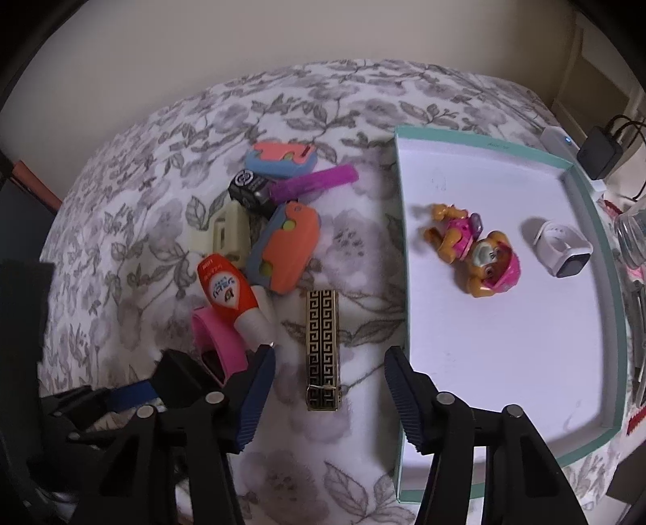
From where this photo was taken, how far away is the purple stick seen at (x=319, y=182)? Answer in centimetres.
Roughly 20.0 cm from the viewpoint.
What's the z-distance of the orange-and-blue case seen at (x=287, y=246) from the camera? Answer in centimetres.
It's roughly 17.7 cm from the lens.
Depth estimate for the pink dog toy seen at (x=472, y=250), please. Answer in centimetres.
The depth is 14.5 cm.
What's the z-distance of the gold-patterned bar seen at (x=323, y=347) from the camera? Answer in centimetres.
15.5 cm, roughly.
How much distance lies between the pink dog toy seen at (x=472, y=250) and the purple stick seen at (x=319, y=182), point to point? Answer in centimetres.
approx 13.4 cm
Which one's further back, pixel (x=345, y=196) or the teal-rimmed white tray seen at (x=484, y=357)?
I'd go with pixel (x=345, y=196).
